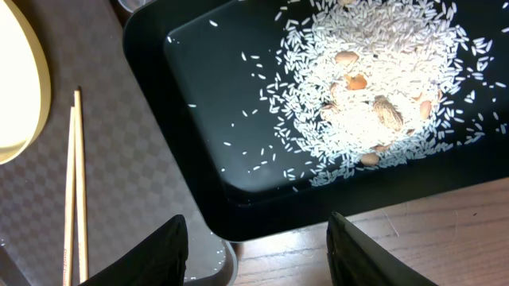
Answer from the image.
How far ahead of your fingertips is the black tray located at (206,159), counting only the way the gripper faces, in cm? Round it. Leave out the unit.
13
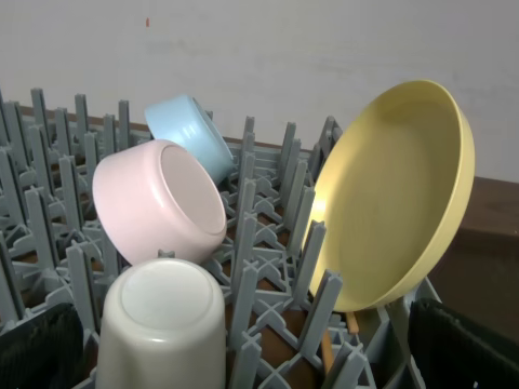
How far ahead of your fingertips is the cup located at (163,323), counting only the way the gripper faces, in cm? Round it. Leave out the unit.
4
